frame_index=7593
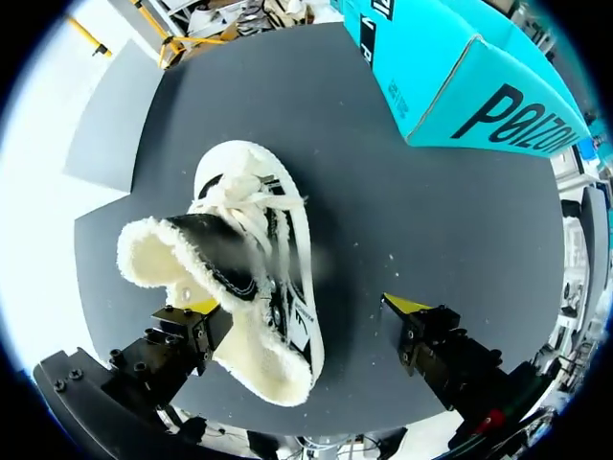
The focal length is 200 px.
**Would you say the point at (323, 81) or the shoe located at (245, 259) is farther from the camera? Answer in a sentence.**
The point at (323, 81) is more distant.

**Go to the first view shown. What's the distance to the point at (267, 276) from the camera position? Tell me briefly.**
Depth: 11.9 cm.

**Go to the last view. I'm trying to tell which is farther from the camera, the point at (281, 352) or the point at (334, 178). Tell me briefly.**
Farther: the point at (334, 178)

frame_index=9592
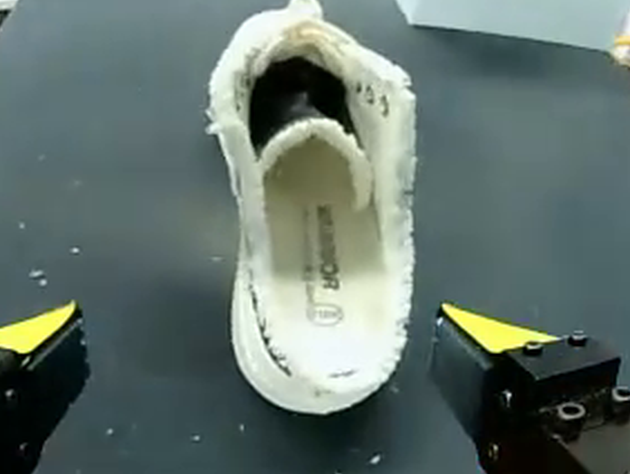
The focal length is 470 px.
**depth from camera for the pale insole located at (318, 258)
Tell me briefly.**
Depth: 23.4 cm.

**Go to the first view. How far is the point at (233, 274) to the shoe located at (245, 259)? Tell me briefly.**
Best guess: 2.0 cm.

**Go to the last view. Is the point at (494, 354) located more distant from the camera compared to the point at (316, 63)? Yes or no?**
no

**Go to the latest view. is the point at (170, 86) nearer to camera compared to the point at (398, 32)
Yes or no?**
yes

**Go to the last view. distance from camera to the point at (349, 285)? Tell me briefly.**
22.6 cm from the camera.

